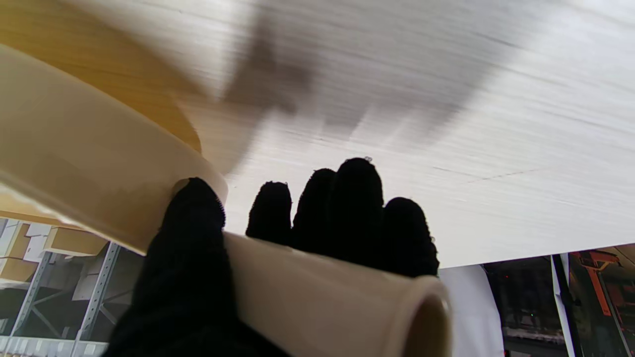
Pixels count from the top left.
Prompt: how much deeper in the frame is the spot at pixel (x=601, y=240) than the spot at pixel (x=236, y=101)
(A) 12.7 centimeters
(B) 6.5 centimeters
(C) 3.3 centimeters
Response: (A)

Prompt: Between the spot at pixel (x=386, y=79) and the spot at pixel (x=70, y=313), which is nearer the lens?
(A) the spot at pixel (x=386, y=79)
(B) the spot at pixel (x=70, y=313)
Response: (A)

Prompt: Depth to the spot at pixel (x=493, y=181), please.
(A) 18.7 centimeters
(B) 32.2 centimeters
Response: (A)

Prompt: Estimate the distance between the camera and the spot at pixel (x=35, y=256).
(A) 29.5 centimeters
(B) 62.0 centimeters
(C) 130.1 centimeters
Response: (B)

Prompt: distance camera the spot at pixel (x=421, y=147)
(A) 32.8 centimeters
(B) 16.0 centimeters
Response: (B)

